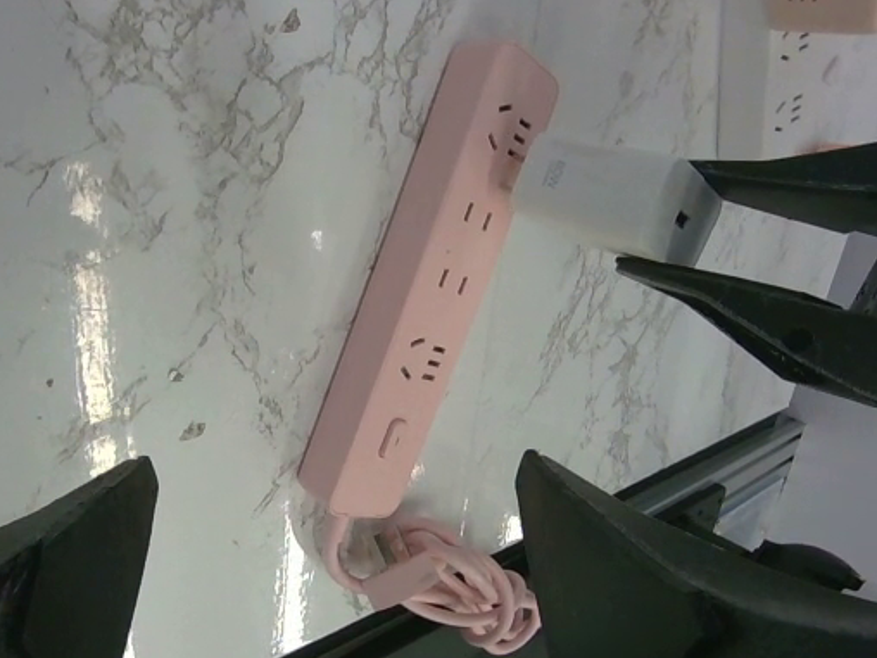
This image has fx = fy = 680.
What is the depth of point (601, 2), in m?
0.32
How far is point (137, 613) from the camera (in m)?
0.27
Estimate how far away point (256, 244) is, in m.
0.25
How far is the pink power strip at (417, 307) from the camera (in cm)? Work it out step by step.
Actual size ≈ 20.0 cm
Endpoints: (341, 515), (515, 45)
Size in the image = √((515 − 341)² + (515 − 45)²) = 501 px
Distance from the camera = focal length × actual size ÷ size in the image = 680 × 20.0 ÷ 501 = 27.1 cm
